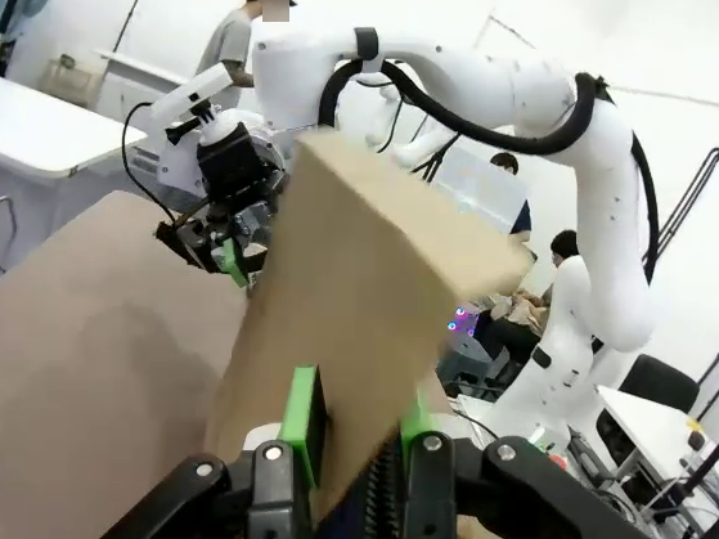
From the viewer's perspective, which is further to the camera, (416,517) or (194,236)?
(194,236)

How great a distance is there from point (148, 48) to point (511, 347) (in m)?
3.49

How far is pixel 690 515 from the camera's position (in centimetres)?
68.6

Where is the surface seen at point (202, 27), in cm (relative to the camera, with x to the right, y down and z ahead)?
(-125.9, -193.8, 325.2)

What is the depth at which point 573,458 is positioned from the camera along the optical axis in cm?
90.1

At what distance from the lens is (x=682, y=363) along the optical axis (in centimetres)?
215.5

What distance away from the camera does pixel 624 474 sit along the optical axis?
3.873 ft

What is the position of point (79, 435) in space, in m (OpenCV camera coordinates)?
(-0.215, 0.129, 0.298)

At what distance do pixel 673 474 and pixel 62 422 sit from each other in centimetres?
112.9

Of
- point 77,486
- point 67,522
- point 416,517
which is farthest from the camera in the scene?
point 77,486

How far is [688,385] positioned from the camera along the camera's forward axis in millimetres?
1543

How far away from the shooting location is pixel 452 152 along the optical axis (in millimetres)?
2637

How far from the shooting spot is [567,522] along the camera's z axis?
80 millimetres

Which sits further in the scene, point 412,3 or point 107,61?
point 412,3

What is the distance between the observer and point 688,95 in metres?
2.58

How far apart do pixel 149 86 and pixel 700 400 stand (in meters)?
4.01

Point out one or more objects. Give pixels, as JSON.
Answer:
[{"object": "lid", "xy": [368, 295]}]

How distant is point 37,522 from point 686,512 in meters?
1.06
